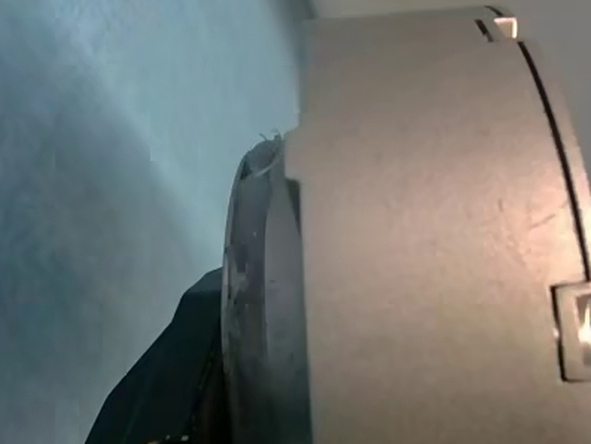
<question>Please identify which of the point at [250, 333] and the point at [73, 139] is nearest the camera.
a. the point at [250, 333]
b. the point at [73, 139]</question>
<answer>a. the point at [250, 333]</answer>
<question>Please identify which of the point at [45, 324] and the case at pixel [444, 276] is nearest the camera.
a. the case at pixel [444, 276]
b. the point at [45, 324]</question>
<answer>a. the case at pixel [444, 276]</answer>
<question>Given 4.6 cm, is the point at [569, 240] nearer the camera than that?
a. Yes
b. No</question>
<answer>b. No</answer>
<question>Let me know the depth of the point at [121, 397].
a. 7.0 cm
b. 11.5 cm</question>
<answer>a. 7.0 cm</answer>
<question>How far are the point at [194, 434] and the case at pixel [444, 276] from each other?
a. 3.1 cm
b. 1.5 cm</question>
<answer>a. 3.1 cm</answer>
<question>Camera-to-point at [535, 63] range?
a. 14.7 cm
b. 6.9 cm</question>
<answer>b. 6.9 cm</answer>
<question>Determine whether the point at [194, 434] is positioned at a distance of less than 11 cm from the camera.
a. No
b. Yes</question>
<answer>b. Yes</answer>
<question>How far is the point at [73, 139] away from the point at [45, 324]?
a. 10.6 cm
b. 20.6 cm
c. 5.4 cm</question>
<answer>c. 5.4 cm</answer>
